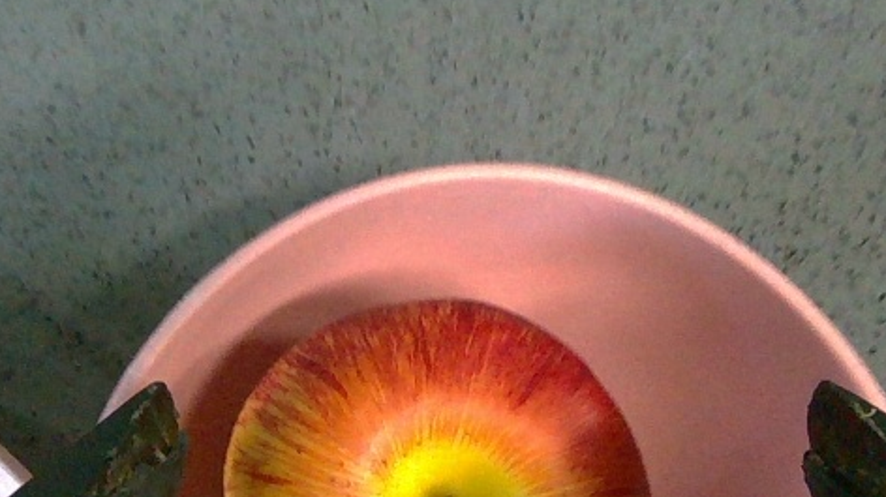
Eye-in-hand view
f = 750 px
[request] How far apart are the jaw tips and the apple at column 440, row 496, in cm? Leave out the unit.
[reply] 1.9
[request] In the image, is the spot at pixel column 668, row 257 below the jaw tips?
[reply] no
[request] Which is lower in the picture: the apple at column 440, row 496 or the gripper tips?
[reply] the apple at column 440, row 496
